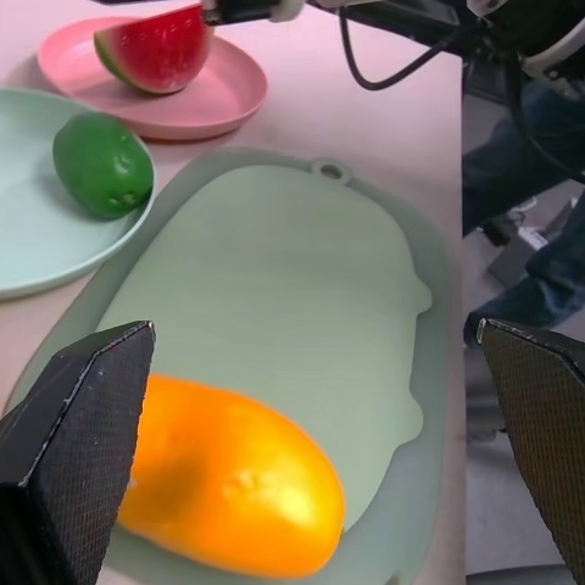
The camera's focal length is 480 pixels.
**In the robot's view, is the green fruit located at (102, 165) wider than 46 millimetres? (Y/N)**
Y

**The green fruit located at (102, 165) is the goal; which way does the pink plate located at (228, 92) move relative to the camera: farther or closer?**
Closer

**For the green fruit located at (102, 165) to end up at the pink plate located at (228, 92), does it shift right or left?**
Right

